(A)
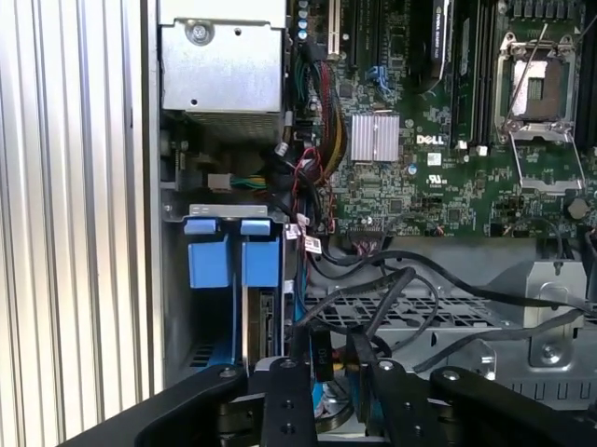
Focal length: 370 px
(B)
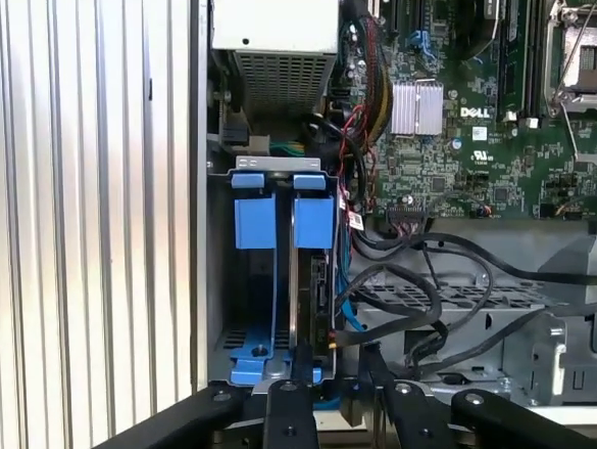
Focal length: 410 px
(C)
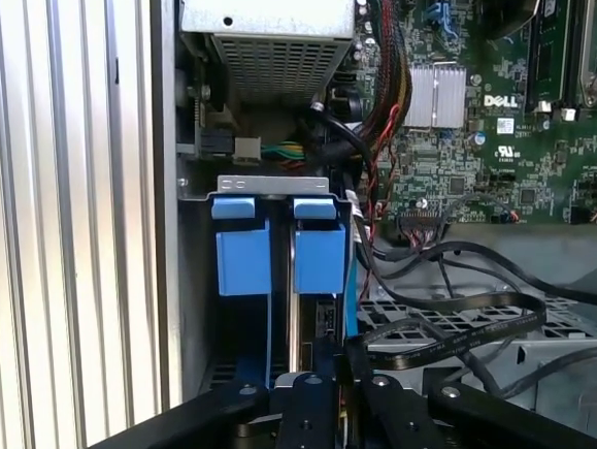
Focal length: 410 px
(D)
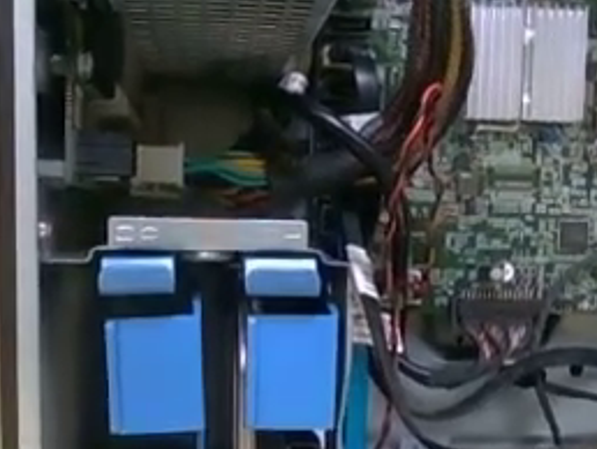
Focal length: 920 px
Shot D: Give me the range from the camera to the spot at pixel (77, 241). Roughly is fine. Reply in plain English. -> The range from the camera to the spot at pixel (77, 241) is 21 centimetres.
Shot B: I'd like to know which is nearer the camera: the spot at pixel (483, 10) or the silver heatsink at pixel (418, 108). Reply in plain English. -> Looking at the spot at pixel (483, 10) and the silver heatsink at pixel (418, 108), what sits nearer the lens is the spot at pixel (483, 10).
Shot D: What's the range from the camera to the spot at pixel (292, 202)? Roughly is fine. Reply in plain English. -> The spot at pixel (292, 202) sits 29 centimetres from the camera.
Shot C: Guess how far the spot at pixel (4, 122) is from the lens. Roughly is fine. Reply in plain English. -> The spot at pixel (4, 122) has a depth from the camera of 28 centimetres.
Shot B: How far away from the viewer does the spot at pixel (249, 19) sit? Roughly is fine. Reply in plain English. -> The estimated depth of the spot at pixel (249, 19) from the camera is 20 centimetres.
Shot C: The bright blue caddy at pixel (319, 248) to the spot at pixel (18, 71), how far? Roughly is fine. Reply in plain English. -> The bright blue caddy at pixel (319, 248) and the spot at pixel (18, 71) sit about 26 centimetres from each other.
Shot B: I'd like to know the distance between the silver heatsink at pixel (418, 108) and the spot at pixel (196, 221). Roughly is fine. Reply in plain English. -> The estimated distance from the spot at pixel (196, 221) to the silver heatsink at pixel (418, 108) is 24 centimetres.
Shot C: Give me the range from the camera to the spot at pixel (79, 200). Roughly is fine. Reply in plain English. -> The spot at pixel (79, 200) has a depth from the camera of 30 centimetres.
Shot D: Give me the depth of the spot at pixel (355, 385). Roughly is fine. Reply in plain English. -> The range from the camera to the spot at pixel (355, 385) is 28 centimetres.
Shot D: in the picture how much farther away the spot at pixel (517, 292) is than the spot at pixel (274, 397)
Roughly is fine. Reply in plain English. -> The difference in camera distance, the spot at pixel (517, 292) minus the spot at pixel (274, 397), is 15 centimetres.
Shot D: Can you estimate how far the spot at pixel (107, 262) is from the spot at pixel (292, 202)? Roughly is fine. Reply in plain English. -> The spot at pixel (292, 202) and the spot at pixel (107, 262) sit about 10 centimetres from each other.
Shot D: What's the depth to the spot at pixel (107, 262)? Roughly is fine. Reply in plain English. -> The photo places the spot at pixel (107, 262) at a depth of 20 centimetres.
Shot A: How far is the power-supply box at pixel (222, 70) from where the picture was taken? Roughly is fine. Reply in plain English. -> The distance from the camera to the power-supply box at pixel (222, 70) is 20 centimetres.
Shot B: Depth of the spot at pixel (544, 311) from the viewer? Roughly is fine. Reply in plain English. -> From where the picture was taken, the spot at pixel (544, 311) is about 25 centimetres away.
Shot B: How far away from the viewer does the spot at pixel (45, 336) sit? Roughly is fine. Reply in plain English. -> The distance from the camera to the spot at pixel (45, 336) is 35 centimetres.
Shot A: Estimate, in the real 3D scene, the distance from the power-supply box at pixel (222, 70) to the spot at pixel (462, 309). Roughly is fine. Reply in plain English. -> A straight line from the power-supply box at pixel (222, 70) to the spot at pixel (462, 309) would be 28 centimetres long.
